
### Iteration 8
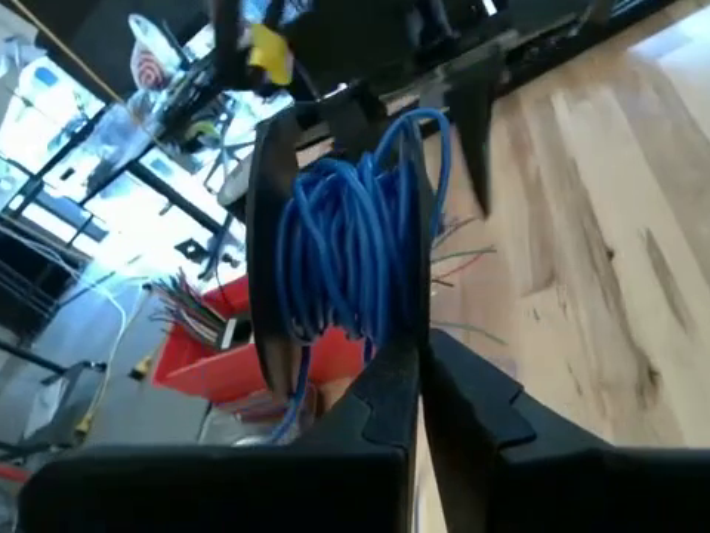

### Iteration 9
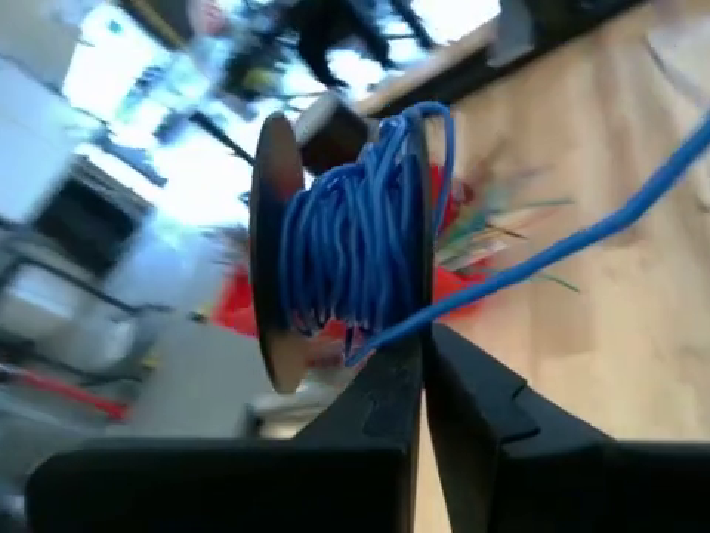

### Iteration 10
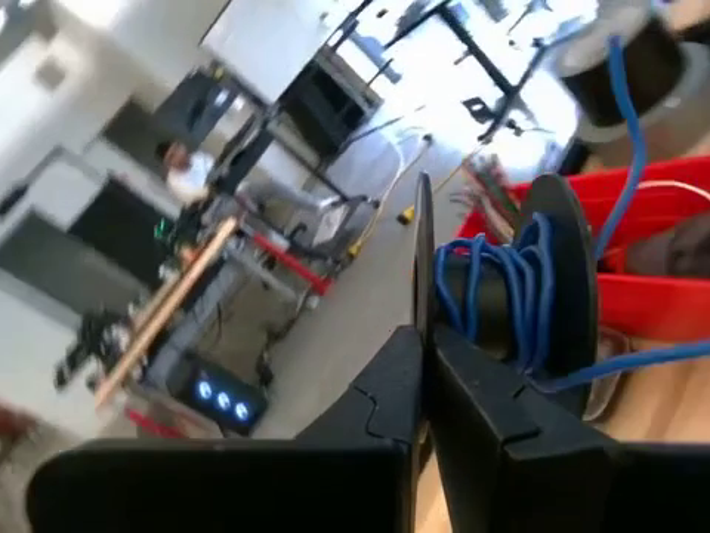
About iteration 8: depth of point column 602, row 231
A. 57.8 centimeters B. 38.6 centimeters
B. 38.6 centimeters
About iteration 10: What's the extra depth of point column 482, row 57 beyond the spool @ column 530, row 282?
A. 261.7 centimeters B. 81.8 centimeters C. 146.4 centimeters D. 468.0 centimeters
A. 261.7 centimeters
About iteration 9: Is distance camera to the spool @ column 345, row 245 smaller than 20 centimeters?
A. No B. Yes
B. Yes
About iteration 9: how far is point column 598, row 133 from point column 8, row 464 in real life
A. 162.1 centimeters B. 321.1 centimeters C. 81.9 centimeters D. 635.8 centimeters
B. 321.1 centimeters
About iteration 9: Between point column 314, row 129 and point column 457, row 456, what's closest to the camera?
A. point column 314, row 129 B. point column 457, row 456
B. point column 457, row 456
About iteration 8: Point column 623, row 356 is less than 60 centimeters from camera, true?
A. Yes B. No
A. Yes
